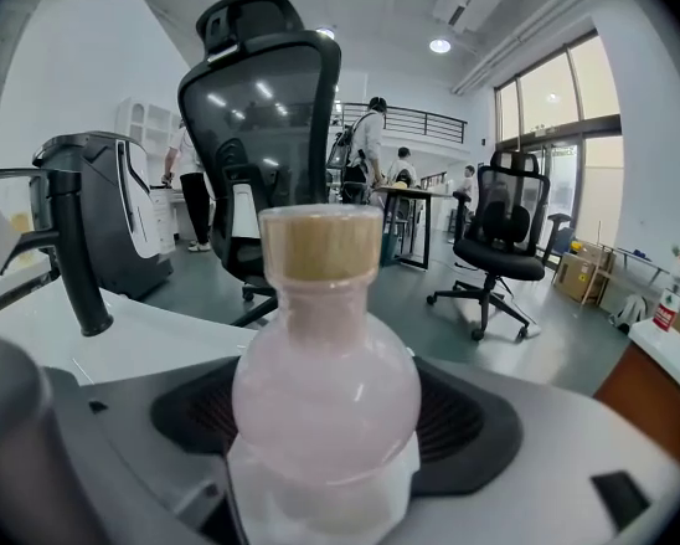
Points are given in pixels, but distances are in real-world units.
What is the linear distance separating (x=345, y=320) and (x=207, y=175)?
0.731m

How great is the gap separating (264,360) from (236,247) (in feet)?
1.876

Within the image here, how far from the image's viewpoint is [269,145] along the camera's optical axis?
43.1 centimetres

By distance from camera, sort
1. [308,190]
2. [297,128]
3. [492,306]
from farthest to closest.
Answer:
[492,306] > [308,190] > [297,128]

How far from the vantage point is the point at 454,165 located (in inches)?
208.10

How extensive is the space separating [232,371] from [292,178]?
530mm

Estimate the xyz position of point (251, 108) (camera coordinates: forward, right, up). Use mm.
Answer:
(355, -224, 426)

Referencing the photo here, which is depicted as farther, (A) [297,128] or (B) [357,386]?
(A) [297,128]

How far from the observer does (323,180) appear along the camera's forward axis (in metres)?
0.488

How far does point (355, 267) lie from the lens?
0.175 feet

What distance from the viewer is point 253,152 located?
0.451 m

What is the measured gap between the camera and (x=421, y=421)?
66mm

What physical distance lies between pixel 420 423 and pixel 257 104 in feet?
2.014

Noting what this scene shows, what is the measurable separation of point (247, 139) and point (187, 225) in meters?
2.575

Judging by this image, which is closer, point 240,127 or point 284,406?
point 284,406

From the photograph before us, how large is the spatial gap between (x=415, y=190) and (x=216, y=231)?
153.4 cm

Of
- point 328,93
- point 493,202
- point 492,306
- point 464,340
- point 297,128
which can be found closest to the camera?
point 328,93

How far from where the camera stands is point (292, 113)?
1.177 feet

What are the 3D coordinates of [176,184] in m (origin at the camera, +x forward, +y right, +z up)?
(1.632, -1.937, 1.045)

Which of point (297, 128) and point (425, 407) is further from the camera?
point (297, 128)

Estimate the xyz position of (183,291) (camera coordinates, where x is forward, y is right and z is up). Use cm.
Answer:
(102.3, -105.4, -13.7)

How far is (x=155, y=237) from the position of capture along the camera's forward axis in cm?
95.4

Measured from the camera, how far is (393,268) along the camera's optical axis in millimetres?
1914
